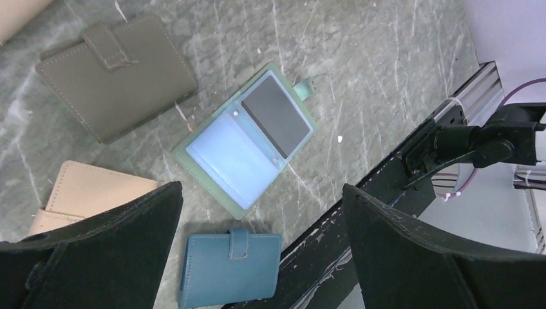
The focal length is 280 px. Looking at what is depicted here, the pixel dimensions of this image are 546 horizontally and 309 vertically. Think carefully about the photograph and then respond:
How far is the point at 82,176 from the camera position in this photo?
0.22 m

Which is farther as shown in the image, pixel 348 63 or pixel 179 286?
pixel 348 63

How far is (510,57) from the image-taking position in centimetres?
59.2

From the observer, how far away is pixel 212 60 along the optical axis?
0.973 ft

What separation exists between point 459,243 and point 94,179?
24.6 centimetres

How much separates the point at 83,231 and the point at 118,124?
0.18 metres

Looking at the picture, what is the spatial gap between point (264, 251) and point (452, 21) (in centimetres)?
55.9

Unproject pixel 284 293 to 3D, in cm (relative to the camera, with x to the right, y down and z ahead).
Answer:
(1.6, 17.2, 34.5)

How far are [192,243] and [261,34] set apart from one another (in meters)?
0.24

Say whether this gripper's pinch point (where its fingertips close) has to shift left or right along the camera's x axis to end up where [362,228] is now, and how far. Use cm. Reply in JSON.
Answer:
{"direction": "right", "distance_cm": 4.4}

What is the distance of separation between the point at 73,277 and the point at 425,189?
0.52 meters

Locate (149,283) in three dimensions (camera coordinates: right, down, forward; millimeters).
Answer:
(-49, 51, 111)

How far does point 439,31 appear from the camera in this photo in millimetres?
509

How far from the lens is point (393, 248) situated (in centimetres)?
8.7

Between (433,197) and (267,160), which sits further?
(433,197)

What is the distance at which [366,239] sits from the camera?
0.11m

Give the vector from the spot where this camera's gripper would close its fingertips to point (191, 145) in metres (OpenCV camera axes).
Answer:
(-0.075, -0.028, 0.128)

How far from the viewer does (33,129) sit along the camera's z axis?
22.3 cm

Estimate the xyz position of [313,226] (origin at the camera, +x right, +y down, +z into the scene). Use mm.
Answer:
(56, 94, 371)

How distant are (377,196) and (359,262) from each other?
0.33 metres

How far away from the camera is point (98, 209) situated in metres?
0.23

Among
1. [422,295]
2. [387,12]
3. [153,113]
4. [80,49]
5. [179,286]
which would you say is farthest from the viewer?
[387,12]

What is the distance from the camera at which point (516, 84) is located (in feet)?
2.01

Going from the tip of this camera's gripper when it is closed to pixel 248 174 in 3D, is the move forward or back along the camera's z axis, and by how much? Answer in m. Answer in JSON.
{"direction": "forward", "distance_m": 0.159}

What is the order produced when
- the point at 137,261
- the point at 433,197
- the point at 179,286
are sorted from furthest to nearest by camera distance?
the point at 433,197
the point at 179,286
the point at 137,261

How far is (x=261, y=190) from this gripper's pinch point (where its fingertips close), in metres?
0.17

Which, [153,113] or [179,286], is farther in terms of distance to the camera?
[179,286]
